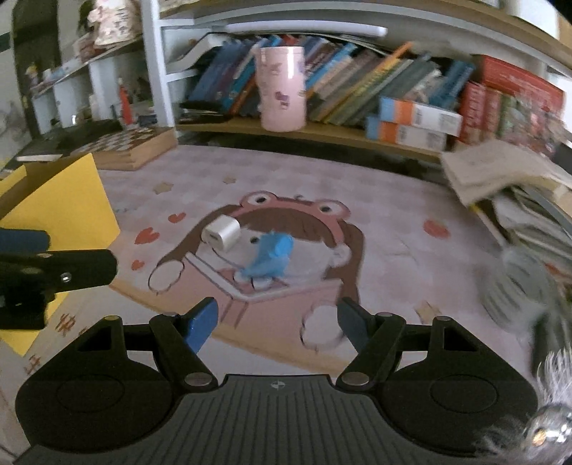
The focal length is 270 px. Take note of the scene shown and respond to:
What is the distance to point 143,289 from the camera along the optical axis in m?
0.242

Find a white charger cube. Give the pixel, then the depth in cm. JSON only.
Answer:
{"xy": [222, 231], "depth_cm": 27.0}

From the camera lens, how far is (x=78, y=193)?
23.6 cm

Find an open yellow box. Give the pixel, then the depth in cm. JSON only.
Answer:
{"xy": [72, 200], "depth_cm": 22.9}

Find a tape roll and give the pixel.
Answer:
(515, 286)

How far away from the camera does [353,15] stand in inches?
15.99

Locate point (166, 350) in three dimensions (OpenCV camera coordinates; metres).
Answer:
(-0.032, 0.032, 0.067)

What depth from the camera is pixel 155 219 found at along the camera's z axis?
1.114 ft

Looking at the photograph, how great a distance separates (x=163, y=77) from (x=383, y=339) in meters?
0.651

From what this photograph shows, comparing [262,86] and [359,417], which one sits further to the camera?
[262,86]

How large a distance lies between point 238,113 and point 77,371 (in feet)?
2.026

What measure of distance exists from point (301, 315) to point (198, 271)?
11.3 cm

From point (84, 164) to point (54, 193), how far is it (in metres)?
0.052

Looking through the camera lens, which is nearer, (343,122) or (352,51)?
(352,51)

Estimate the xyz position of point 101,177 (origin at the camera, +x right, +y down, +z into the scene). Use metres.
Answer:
(-0.377, -0.132, 0.476)

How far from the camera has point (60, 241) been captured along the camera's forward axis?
0.722 feet

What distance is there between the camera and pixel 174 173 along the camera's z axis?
1.480ft

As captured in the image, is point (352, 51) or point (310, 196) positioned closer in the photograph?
point (310, 196)

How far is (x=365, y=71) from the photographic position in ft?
1.358

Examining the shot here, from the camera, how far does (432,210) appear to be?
0.330m
